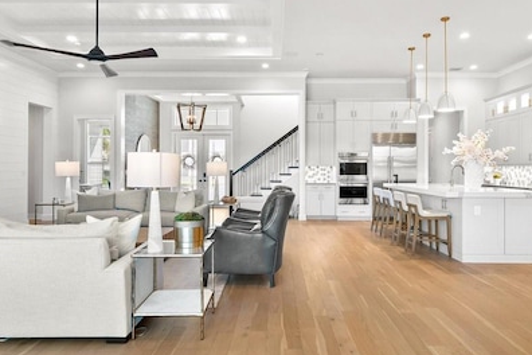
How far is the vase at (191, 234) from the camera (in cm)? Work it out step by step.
Opposite edges: (189, 220), (189, 251)
Actual size ≈ 23.3 cm
Apparent size = 251 − 220 = 31 px
Focal length ≈ 410 px
Depth = focal length × actual size / apparent size = 410 × 23.3 / 31 = 308.2 cm
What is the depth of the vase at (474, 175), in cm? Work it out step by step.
Opposite edges: (473, 161), (473, 189)
Actual size ≈ 39.9 cm
Apparent size = 189 − 161 = 28 px
Depth = focal length × actual size / apparent size = 410 × 39.9 / 28 = 584.2 cm
